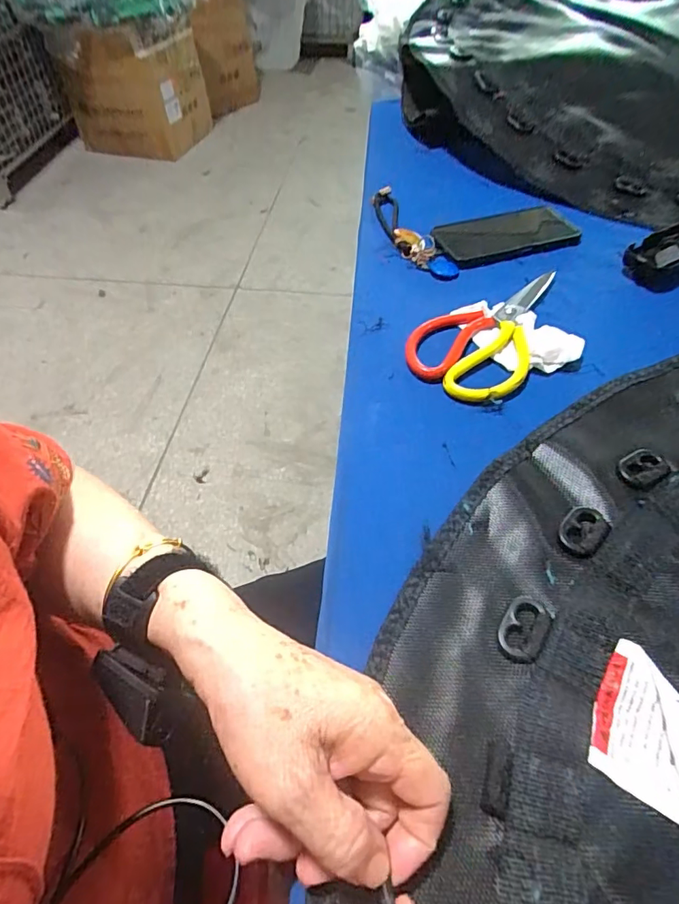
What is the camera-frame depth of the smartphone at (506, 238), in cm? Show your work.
Edges: (440, 252), (573, 225)
True size across the view ≈ 15.9 cm
Apparent size = √((573 − 440)² + (252 − 225)²) = 136 px
Focal length ≈ 490 px
Distance from the camera = focal length × true size ÷ apparent size = 490 × 15.9 ÷ 136 = 57.3 cm
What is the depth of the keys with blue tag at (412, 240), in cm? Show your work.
Edges: (374, 193), (448, 280)
True size across the view ≈ 13.8 cm
Apparent size = √((448 − 374)² + (280 − 193)²) = 114 px
Distance from the camera = focal length × true size ÷ apparent size = 490 × 13.8 ÷ 114 = 59.3 cm
